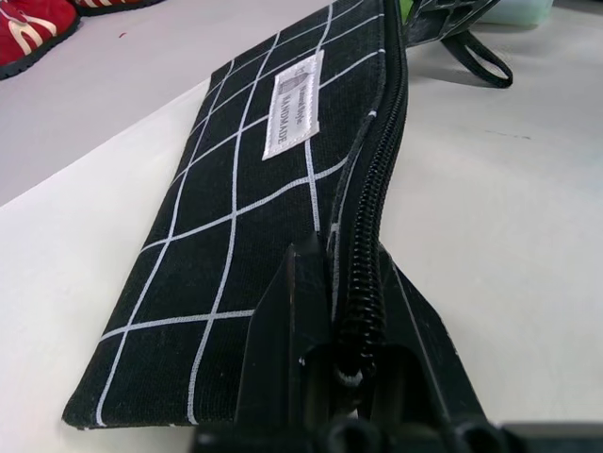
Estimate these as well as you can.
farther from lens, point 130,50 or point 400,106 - Point 130,50.
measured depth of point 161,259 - 14.6 cm.
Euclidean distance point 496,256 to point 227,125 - 13.0 cm.
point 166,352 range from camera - 11.4 cm.
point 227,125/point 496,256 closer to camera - Point 496,256.
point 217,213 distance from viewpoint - 14.1 cm.
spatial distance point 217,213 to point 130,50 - 33.2 cm.
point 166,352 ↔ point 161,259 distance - 4.4 cm.
